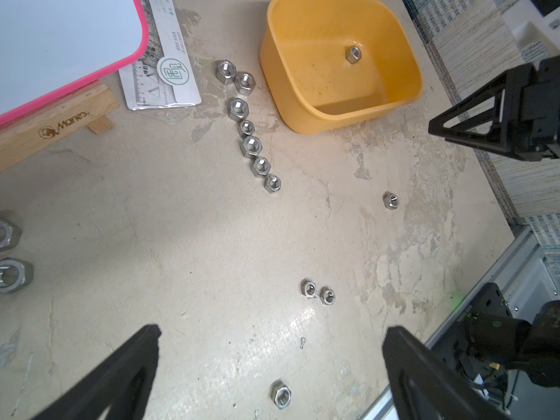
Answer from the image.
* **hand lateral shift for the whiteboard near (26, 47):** left by 16.9 cm
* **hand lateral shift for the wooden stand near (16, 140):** left by 18.4 cm
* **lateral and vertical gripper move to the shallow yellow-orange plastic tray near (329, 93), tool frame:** right by 7.9 cm, then up by 6.7 cm
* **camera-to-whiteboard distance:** 15.7 cm
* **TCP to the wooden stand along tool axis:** 10.4 cm
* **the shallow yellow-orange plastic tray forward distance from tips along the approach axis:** 33.0 cm
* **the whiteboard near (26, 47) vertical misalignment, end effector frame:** up by 10.5 cm
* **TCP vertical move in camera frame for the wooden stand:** up
